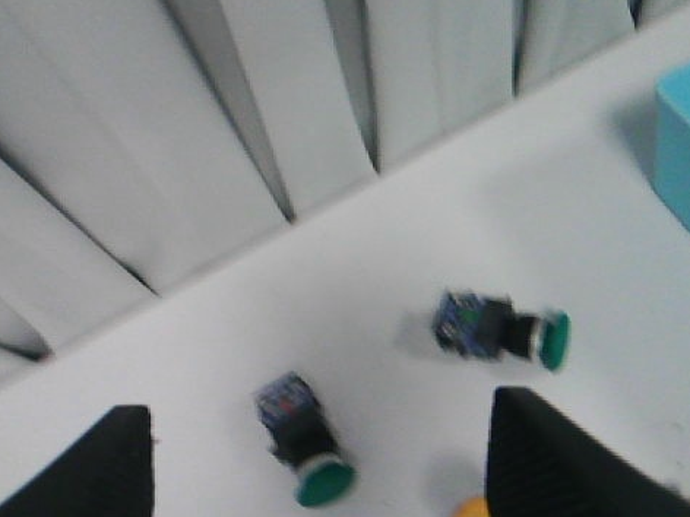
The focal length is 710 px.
> Which is further into the scene, the surface at <439, 95> or the surface at <633, 430>? Answer in a sentence.
When the surface at <439, 95> and the surface at <633, 430> are compared by camera distance, the farther is the surface at <439, 95>.
> Work out how far the surface at <130, 121> is from the camera's viewpoint. Answer in a sentence.
The z-distance from the camera to the surface at <130, 121> is 393mm.
> Please report the distance between the lens and the surface at <417, 294>. Answer in a sentence.
The estimated depth of the surface at <417, 294> from the camera is 505mm.
> Where along the depth axis is the surface at <29, 81>, counting from the camera? Answer in a sentence.
From the lens, the surface at <29, 81> is about 357mm away.
> Which is at a greater distance from the camera, the surface at <490, 156> or the surface at <82, 126>? Answer in a sentence.
Between the surface at <490, 156> and the surface at <82, 126>, the more distant from the lens is the surface at <490, 156>.
